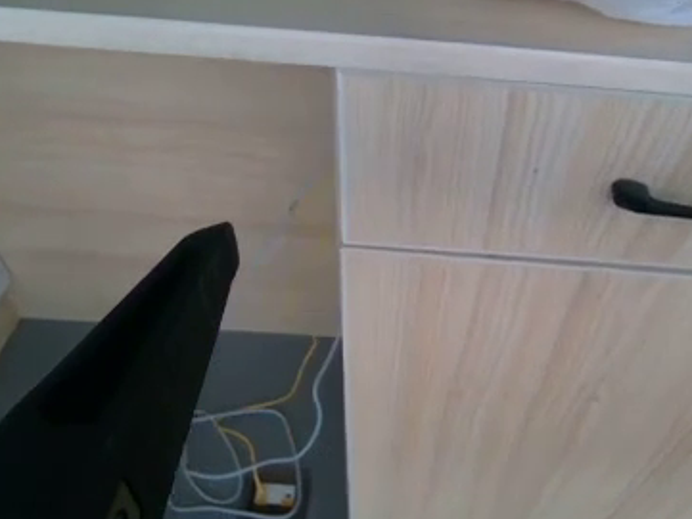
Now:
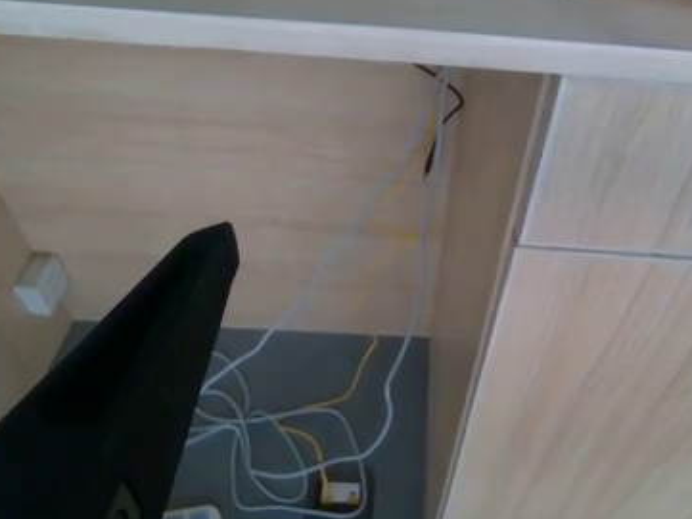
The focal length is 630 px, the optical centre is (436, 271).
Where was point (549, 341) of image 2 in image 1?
[403, 343]
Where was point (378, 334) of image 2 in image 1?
[316, 334]
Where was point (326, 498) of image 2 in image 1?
[260, 500]
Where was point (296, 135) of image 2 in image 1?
[220, 134]
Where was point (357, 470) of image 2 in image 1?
[293, 471]
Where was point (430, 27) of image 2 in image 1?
[188, 20]
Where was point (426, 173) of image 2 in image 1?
hidden
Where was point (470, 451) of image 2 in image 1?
[357, 453]
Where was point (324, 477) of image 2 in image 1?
[257, 478]
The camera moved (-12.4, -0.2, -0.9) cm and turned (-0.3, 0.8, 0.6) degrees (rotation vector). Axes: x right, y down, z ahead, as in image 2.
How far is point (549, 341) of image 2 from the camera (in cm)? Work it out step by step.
Match in image 1: (403, 343)
Lens distortion: small
With the camera's turn undone = (403, 343) rotated by (0.3, -0.8, -0.6) degrees = (395, 340)
Shift in x = 395 − 549 = -154 px
Pixels from centre = 395 − 436 = -41 px
Depth = (focal length × move right − pixels from centre × move ahead) / shift = (630 × (-12.4) − (-41) × (-0.9)) / (-154) = (-7812 − 36.9) / (-154) = -7848.9 / (-154) = 51.0 cm
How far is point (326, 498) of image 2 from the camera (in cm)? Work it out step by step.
Match in image 1: (260, 500)
Lens distortion: small
With the camera's turn undone = (260, 500) rotated by (0.3, -0.8, -0.6) degrees = (253, 499)
Shift in x = 253 − 326 = -73 px
Pixels from centre = 253 − 436 = -183 px
Depth = (focal length × move right − pixels from centre × move ahead) / shift = (630 × (-12.4) − (-183) × (-0.9)) / (-73) = (-7812 − 164.7) / (-73) = -7976.7 / (-73) = 109.3 cm
